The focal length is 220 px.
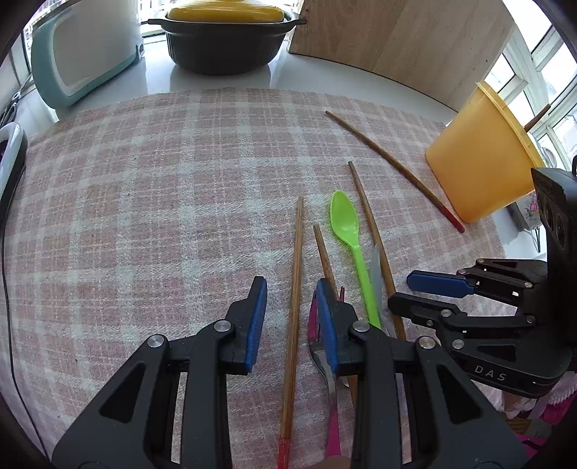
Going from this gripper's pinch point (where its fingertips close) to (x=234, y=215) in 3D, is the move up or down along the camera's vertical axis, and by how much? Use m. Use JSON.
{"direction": "up", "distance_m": 0.044}

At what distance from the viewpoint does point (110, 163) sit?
136mm

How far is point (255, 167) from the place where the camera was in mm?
171

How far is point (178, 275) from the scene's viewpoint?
12.6 centimetres

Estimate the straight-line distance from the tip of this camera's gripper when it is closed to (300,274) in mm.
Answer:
18

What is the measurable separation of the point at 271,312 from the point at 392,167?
0.194 metres

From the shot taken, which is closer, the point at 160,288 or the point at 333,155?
the point at 160,288

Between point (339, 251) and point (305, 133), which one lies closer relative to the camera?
point (339, 251)

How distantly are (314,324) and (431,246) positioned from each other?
5.81 inches

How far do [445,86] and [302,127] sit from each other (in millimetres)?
490

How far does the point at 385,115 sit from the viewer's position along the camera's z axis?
0.867ft

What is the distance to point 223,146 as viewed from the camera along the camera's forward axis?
0.559 ft

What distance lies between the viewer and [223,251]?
140 millimetres

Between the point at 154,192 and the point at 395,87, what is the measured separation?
44.5 centimetres

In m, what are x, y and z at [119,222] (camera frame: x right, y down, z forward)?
(-0.122, -0.004, 0.125)

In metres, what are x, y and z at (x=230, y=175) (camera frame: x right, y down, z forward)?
(-0.045, -0.040, 0.163)

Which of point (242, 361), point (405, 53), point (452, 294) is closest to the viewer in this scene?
point (242, 361)

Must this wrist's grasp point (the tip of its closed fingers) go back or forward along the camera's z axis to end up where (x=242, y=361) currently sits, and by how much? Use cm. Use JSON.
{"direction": "back", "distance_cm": 6.6}

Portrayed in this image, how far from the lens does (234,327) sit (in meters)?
0.077

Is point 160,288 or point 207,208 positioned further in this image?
point 207,208

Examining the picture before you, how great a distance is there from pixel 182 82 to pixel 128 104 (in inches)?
2.65

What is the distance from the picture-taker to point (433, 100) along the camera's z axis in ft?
1.318

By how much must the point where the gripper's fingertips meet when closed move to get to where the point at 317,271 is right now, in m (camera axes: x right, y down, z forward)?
(0.020, -0.005, 0.022)

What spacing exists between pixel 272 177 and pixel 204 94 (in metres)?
0.126

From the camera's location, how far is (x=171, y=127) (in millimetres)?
165

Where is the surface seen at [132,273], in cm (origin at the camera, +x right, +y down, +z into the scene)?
(-10.3, 2.9, 11.6)

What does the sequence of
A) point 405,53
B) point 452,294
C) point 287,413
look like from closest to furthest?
point 287,413, point 452,294, point 405,53
